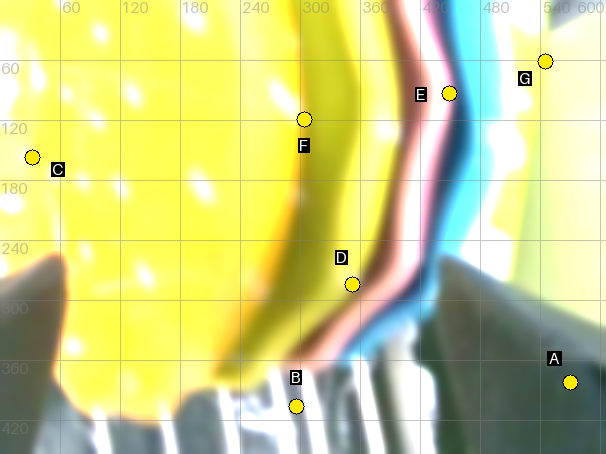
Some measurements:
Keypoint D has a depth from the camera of 7.1 in.
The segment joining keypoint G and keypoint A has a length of 14.2 in.
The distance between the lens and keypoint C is 10.5 in.
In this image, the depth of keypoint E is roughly 6.6 in.
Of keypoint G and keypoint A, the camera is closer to keypoint A.
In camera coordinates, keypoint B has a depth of 14.0 in.
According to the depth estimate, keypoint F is 6.7 in from the camera.
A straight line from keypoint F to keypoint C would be 5.9 in long.
